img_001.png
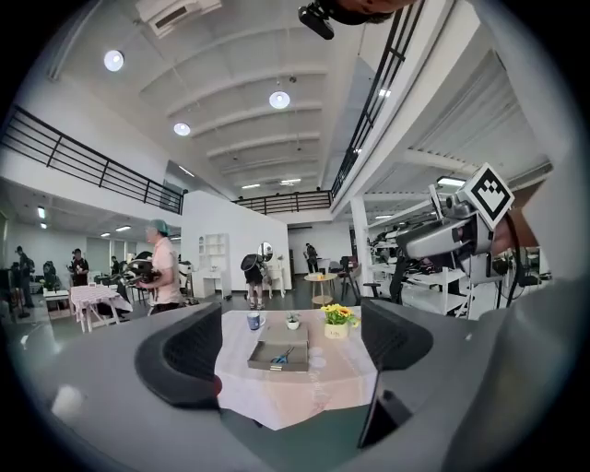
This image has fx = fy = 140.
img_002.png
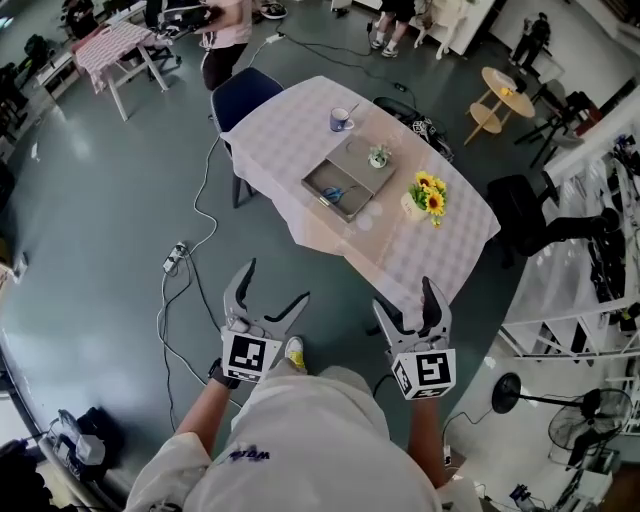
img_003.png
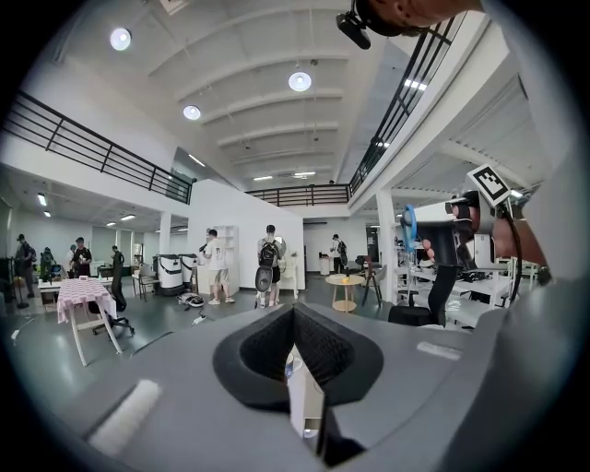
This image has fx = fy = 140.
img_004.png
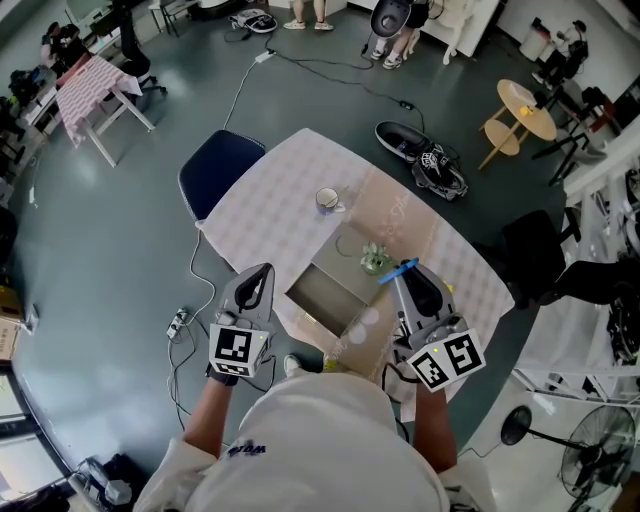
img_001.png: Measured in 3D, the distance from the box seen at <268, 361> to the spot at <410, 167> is 3.71 m.
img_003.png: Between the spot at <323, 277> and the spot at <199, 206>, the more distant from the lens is the spot at <323, 277>.
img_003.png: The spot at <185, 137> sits 3.73 m from the camera.
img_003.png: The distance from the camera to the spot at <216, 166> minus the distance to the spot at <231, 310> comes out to 3.26 m.
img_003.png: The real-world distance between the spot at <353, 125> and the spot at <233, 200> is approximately 4.52 m.
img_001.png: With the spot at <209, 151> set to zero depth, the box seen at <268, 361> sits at -5.19 m.
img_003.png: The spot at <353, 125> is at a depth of 3.62 m.
